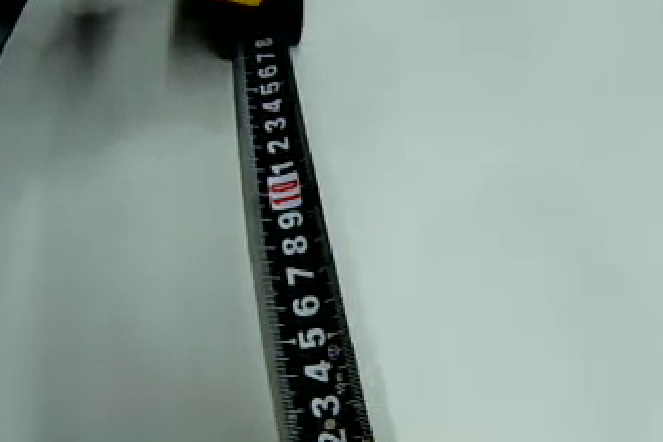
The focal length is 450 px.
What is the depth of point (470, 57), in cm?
17.3
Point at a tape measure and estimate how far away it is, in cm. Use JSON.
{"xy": [312, 360], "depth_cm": 11.6}
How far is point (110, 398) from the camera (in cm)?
13.0
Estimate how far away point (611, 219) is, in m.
0.147
